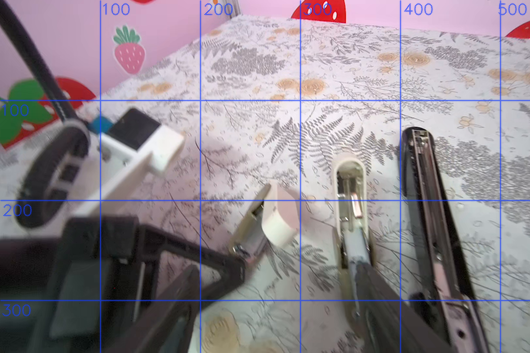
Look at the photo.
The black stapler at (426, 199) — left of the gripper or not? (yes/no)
no
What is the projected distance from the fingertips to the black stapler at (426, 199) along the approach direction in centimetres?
7.3 cm in the pointing direction.
